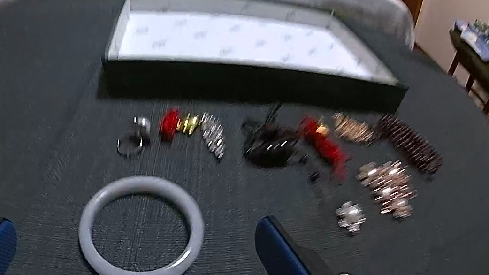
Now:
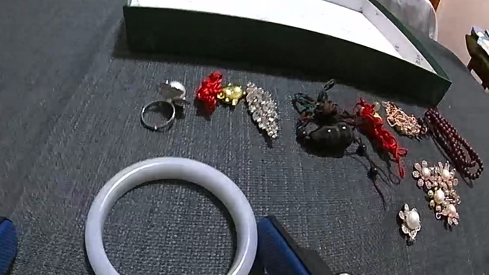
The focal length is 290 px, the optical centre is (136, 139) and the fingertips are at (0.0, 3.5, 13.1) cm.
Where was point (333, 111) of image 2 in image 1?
[276, 130]
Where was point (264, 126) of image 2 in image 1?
[213, 149]
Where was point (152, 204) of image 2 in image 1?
[125, 211]
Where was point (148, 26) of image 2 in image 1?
[124, 73]
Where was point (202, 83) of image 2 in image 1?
[164, 118]
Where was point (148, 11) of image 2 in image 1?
[123, 63]
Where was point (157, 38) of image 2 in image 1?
[130, 81]
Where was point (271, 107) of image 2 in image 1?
[220, 133]
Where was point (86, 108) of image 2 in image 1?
[75, 142]
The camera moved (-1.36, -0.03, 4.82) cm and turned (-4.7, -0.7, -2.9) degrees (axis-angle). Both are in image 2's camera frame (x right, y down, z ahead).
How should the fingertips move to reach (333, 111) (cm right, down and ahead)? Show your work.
In image 1: (276, 130)
Lens distortion: too large to triangulate
Depth by eye ≈ 14.8 cm
Right of the camera ≈ 12.2 cm
Down from the camera ≈ -1.8 cm
From the fingertips = (right, down, depth) - fingertips = (12.2, -1.8, 14.8) - (0.0, 3.5, 13.1) = (12.2, -5.3, 1.7) cm
If I closed now, would that point be between the fingertips? no
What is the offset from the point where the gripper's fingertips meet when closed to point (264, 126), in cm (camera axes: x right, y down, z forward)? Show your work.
In image 1: (213, 149)
Lens distortion: too large to triangulate
Depth by eye ≈ 15.0 cm
Right of the camera ≈ 7.1 cm
Down from the camera ≈ -0.7 cm
From the fingertips = (right, down, depth) - fingertips = (7.1, -0.7, 15.0) - (0.0, 3.5, 13.1) = (7.1, -4.2, 1.9) cm
If I closed now, would that point be between the fingertips? no
